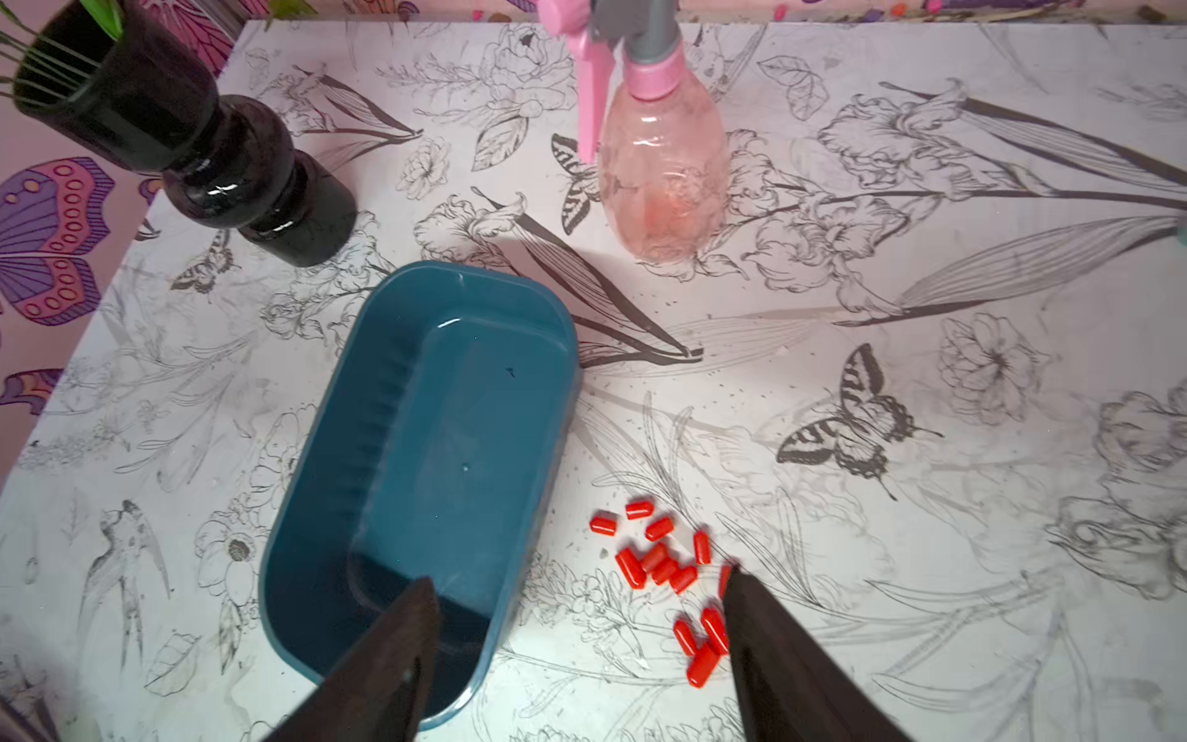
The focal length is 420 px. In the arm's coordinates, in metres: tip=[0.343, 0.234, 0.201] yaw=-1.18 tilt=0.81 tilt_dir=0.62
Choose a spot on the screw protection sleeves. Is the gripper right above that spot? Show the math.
Screw protection sleeves: at (666, 569)
Where the gripper would land: (652, 544)
Gap right in the image: about 0.007 m
Gap up in the image: about -0.014 m
Image right, in the arm's axes = (cos(yaw), sin(yaw)) = (cos(-1.18), sin(-1.18)) = (0.381, -0.925)
Image up, in the arm's axes = (-sin(yaw), cos(yaw)) = (0.925, 0.381)
Move = gap right * image right + gap up * image up = 0.007 * (0.381, -0.925) + (-0.014) * (0.925, 0.381) = (-0.010, -0.012) m
Target = tip + move = (0.343, 0.234) + (-0.010, -0.012) = (0.333, 0.222) m
Length of the move = sqrt((-0.010)^2 + (-0.012)^2) = 0.016 m
Lined up (within 0.02 m)? 0.016 < 0.02, so yes
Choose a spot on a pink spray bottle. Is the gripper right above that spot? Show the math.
Pink spray bottle: at (663, 180)
Where the gripper would land: (652, 544)
Gap right in the image: about 0.021 m
Gap up in the image: about 0.192 m
Image right, in the arm's axes = (cos(yaw), sin(yaw)) = (cos(-1.18), sin(-1.18)) = (0.381, -0.925)
Image up, in the arm's axes = (-sin(yaw), cos(yaw)) = (0.925, 0.381)
Move = gap right * image right + gap up * image up = 0.021 * (0.381, -0.925) + 0.192 * (0.925, 0.381) = (0.186, 0.054) m
Target = tip + move = (0.343, 0.234) + (0.186, 0.054) = (0.529, 0.288) m
Length of the move = sqrt(0.186^2 + 0.054^2) = 0.194 m
Lined up (within 0.02 m)? 0.194 >= 0.02, so no
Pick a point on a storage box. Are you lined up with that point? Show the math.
Storage box: at (450, 416)
Where the gripper would land: (652, 544)
Gap right in the image: about -0.155 m
Gap up in the image: about 0.084 m
Image right, in the arm's axes = (cos(yaw), sin(yaw)) = (cos(-1.18), sin(-1.18)) = (0.381, -0.925)
Image up, in the arm's axes = (-sin(yaw), cos(yaw)) = (0.925, 0.381)
Move = gap right * image right + gap up * image up = -0.155 * (0.381, -0.925) + 0.084 * (0.925, 0.381) = (0.019, 0.175) m
Target = tip + move = (0.343, 0.234) + (0.019, 0.175) = (0.362, 0.409) m
Length of the move = sqrt(0.019^2 + 0.175^2) = 0.176 m
Lined up (within 0.02 m)? 0.176 >= 0.02, so no
